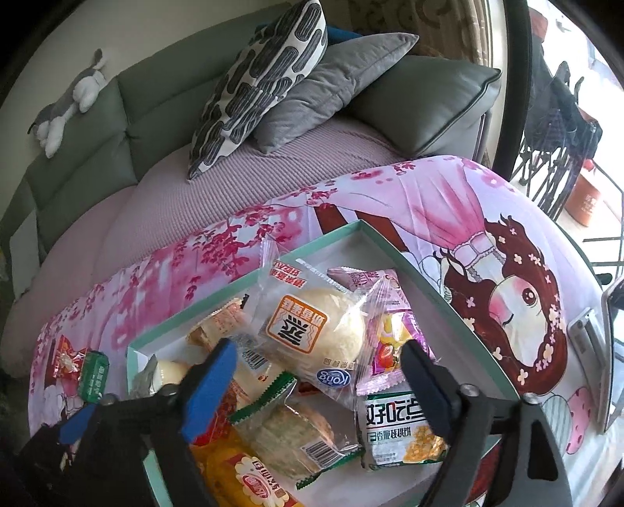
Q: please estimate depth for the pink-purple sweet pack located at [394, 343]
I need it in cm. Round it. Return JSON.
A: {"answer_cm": 15}
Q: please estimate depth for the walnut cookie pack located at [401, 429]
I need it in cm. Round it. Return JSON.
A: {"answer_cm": 12}
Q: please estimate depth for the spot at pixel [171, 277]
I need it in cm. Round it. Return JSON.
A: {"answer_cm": 28}
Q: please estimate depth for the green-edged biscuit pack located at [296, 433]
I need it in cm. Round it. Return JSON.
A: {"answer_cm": 12}
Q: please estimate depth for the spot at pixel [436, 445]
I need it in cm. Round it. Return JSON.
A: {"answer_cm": 11}
